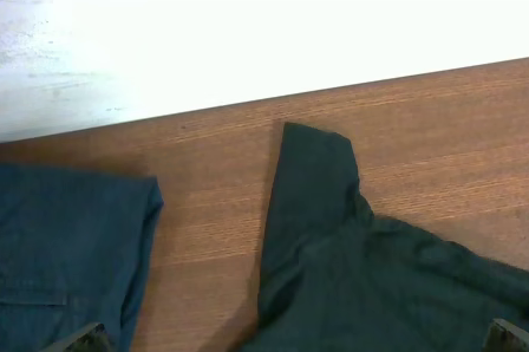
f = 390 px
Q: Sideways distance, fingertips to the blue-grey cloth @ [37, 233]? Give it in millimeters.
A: 220 left
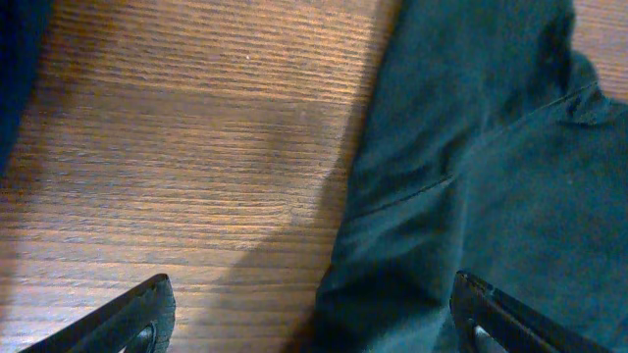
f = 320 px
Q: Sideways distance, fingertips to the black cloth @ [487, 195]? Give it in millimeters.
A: 80 right
